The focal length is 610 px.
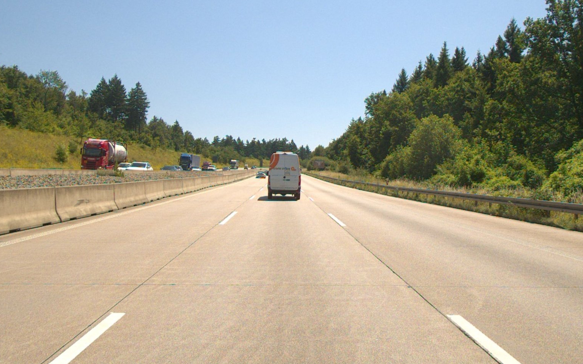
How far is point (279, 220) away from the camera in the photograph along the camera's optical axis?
20.5 m

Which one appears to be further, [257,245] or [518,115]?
[518,115]

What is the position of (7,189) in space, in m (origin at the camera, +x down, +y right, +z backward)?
(0.21, -8.57, -18.70)

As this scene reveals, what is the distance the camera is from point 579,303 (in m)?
7.35

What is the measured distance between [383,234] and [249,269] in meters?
6.60

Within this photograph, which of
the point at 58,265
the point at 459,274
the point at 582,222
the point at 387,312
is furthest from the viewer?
the point at 582,222

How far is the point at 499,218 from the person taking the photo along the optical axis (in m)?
22.1

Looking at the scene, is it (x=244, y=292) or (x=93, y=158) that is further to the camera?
(x=93, y=158)

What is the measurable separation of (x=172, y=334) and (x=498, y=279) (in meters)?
5.30

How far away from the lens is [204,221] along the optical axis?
19314 mm

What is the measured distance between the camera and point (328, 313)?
22.4 feet

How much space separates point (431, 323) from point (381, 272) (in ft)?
10.9

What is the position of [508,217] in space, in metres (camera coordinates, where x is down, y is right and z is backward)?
(1.28, 8.25, -23.28)

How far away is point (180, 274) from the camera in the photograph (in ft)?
30.8

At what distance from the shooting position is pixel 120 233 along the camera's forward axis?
1554cm

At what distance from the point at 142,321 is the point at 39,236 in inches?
373

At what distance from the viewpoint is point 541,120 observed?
5604 centimetres

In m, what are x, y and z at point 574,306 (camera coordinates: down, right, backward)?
(1.41, 3.35, -7.25)

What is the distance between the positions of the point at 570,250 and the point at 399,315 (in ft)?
24.6

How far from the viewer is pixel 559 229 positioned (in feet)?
58.9

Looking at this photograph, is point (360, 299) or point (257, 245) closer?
point (360, 299)

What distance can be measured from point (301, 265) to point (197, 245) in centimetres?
337

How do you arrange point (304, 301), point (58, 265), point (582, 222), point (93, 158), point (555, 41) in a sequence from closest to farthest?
point (304, 301)
point (58, 265)
point (582, 222)
point (555, 41)
point (93, 158)
